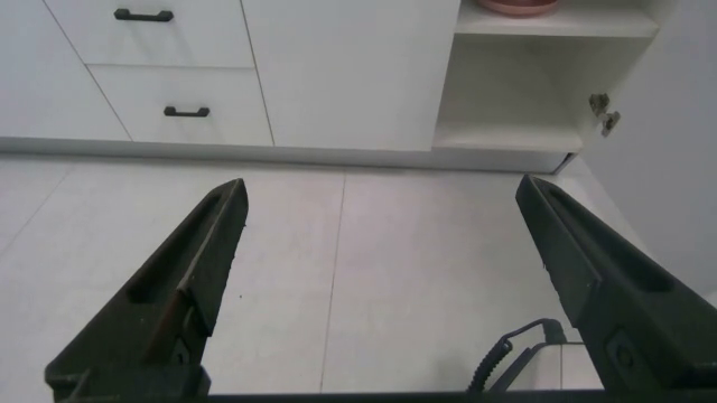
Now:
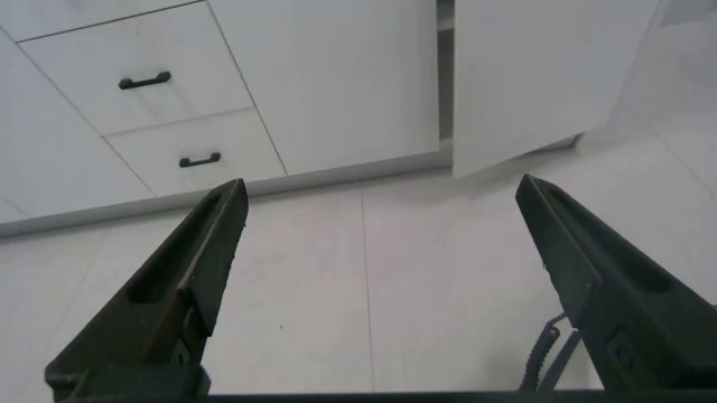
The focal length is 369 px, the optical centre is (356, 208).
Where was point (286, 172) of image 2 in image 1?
[273, 143]
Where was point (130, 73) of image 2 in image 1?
[130, 5]
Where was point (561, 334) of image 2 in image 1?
[514, 348]
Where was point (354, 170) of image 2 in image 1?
[342, 155]
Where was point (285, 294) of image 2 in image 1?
[250, 265]
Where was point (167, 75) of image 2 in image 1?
[169, 15]
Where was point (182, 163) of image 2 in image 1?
[166, 112]
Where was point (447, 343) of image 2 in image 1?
[403, 340]
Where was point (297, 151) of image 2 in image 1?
[289, 124]
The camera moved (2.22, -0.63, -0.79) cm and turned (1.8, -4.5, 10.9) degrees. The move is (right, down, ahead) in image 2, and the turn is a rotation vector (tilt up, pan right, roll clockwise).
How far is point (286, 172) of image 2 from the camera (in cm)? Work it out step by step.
Match in image 1: (273, 143)
Lens distortion: small
With the camera's turn undone = (273, 143) rotated by (-1.8, 4.5, -10.9) degrees = (294, 170)
Shift in x = 294 - 286 = 8 px, too small to triangulate
Depth by eye ≈ 92.9 cm
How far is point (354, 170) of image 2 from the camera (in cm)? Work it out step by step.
Match in image 1: (342, 155)
Lens distortion: small
With the camera's turn undone = (342, 155) rotated by (-1.8, 4.5, -10.9) degrees = (362, 168)
Shift in x = 362 - 354 = 8 px, too small to triangulate
Depth by eye ≈ 100.4 cm
